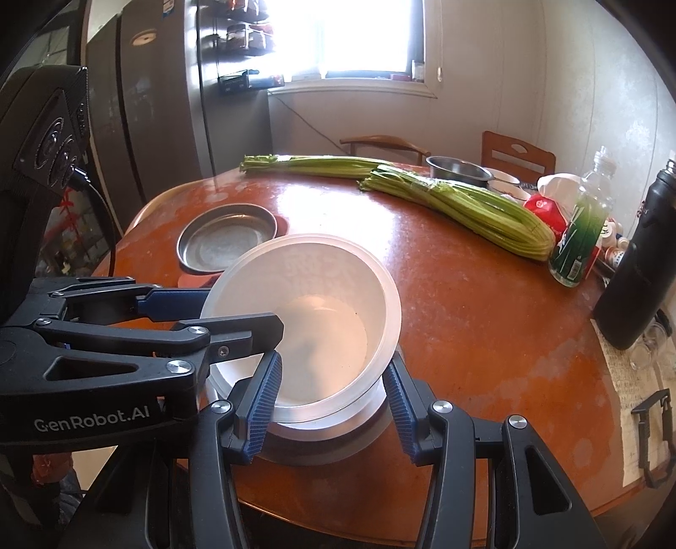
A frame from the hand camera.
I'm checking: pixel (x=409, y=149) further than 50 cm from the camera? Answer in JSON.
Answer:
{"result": true}
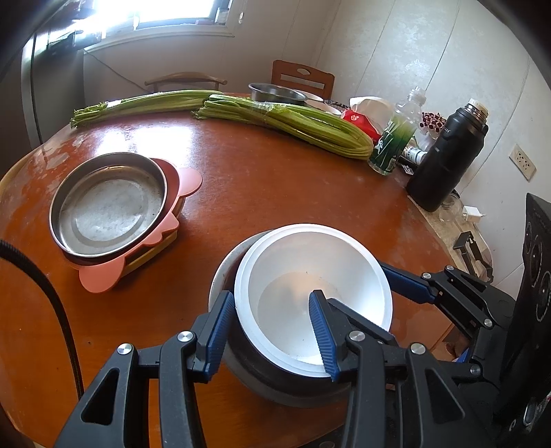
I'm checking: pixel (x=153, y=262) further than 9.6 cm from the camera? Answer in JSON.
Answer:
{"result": true}
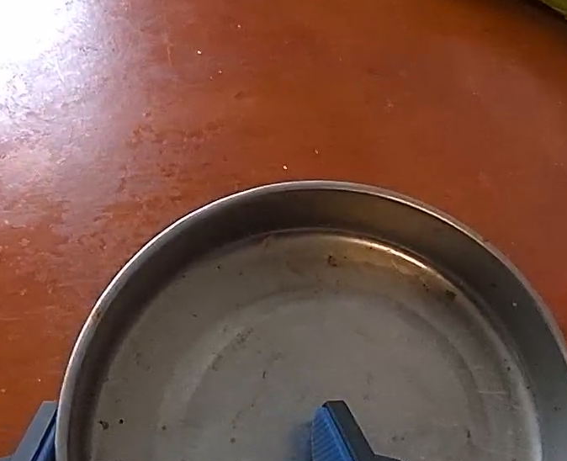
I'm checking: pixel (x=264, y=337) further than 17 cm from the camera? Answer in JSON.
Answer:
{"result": false}
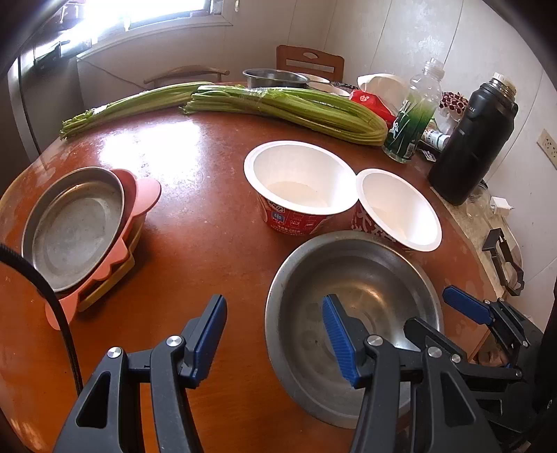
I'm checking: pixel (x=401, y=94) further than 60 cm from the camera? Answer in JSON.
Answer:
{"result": false}
